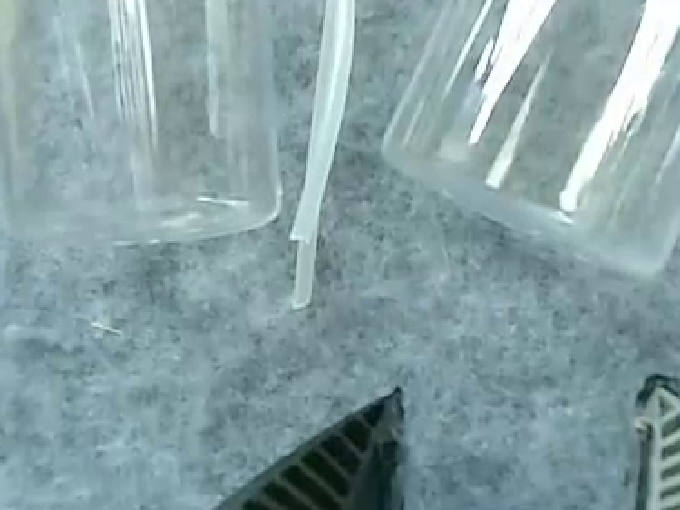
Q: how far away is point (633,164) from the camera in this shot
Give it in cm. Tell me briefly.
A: 12.2 cm, roughly.
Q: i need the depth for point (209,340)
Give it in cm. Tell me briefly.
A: It's roughly 14.3 cm from the lens.
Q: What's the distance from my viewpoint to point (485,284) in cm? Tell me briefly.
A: Around 12.8 cm.
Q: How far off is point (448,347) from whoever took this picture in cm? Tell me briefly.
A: About 13.0 cm.
